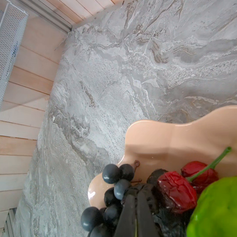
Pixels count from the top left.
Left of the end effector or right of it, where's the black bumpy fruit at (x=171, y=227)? Right.
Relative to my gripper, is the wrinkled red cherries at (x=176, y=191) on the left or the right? Right.
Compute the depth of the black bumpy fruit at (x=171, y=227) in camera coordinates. 120 millimeters.
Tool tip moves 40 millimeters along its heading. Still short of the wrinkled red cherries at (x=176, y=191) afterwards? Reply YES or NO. NO.
